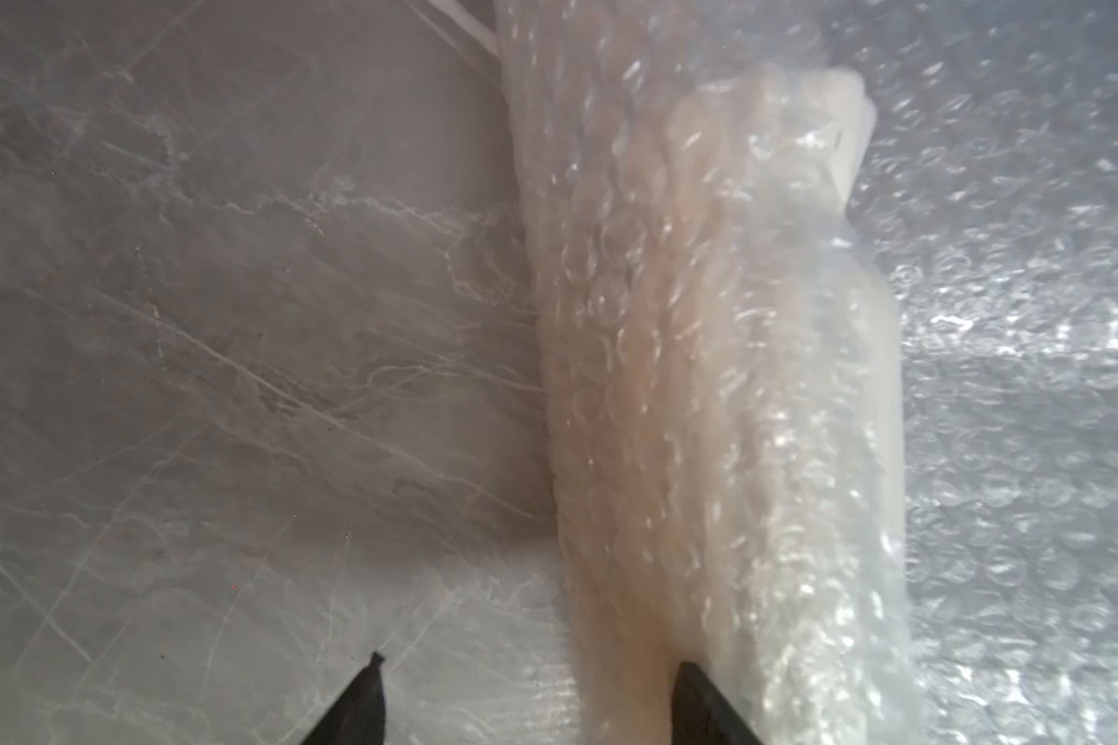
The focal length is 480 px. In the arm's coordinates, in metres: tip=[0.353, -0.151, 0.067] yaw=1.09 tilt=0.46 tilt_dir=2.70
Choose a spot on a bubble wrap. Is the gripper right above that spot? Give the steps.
Bubble wrap: pixel (1047, 205)
Going straight down, the gripper lands at: (539, 595)
Offset right in the image ≈ 0.147 m
Offset up in the image ≈ 0.108 m
Image right, in the arm's axes = (cos(yaw), sin(yaw)) = (cos(1.09), sin(1.09)) = (0.462, 0.887)
Image up, in the arm's axes = (-sin(yaw), cos(yaw)) = (-0.887, 0.462)
Move = offset right × image right + offset up × image up = 0.147 × (0.462, 0.887) + 0.108 × (-0.887, 0.462) = (-0.028, 0.180) m
New position = tip + move = (0.353, -0.151) + (-0.028, 0.180) = (0.325, 0.029) m
Length of the move = √((-0.028)² + 0.180²) = 0.182 m
Lined up (within 0.02 m)? 0.182 ≥ 0.02, so no
